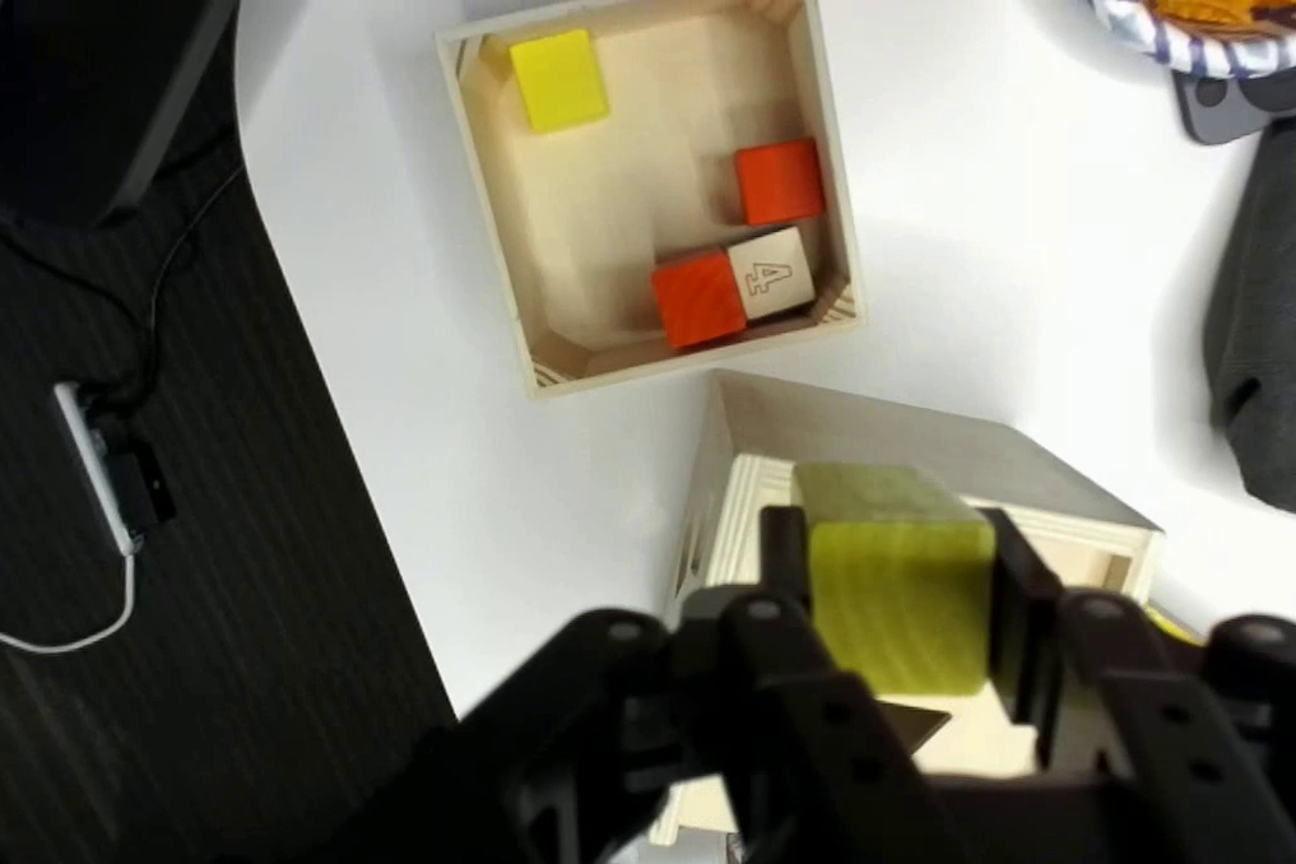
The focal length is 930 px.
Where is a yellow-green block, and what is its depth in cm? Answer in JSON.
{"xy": [899, 626], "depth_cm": 14.7}
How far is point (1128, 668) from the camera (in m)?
0.110
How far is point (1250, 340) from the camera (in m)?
0.382
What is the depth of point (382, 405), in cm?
41.8
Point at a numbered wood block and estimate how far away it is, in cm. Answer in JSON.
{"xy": [771, 274], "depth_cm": 37.2}
